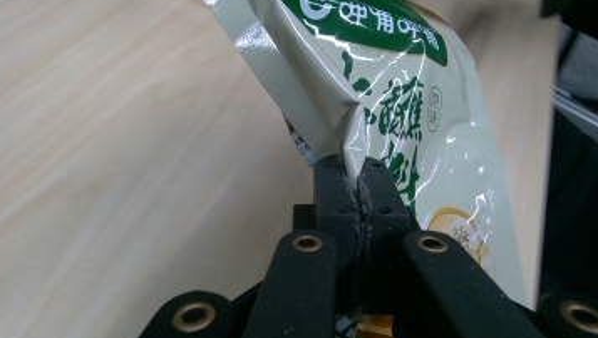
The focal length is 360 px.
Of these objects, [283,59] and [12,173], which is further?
[12,173]

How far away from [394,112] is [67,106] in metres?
0.183

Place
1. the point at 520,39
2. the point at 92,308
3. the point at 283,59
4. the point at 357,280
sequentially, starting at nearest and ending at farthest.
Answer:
the point at 357,280 < the point at 283,59 < the point at 92,308 < the point at 520,39

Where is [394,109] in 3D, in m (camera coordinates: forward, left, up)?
(0.127, -0.034, 0.021)

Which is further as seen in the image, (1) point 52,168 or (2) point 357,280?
(1) point 52,168

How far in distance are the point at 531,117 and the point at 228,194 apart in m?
0.237

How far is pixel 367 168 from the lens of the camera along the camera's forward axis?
0.106m

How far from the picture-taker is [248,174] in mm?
209

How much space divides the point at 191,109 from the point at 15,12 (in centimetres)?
13.0

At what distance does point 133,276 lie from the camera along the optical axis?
169mm

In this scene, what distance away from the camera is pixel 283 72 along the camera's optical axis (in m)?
0.112

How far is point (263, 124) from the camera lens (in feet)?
0.743

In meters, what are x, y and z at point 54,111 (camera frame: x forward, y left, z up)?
(0.205, 0.135, 0.032)

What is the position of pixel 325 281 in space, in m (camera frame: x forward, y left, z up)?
(0.062, -0.005, -0.019)

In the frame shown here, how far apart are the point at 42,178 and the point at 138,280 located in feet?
0.238

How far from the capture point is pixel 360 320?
0.085 metres

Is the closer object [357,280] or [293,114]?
[357,280]

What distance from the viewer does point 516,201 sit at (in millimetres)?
232

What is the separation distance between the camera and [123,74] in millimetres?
226

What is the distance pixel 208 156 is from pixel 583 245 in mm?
315

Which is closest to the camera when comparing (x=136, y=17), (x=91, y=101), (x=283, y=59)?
(x=283, y=59)

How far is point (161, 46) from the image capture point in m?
0.243

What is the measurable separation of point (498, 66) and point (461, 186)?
0.200 meters
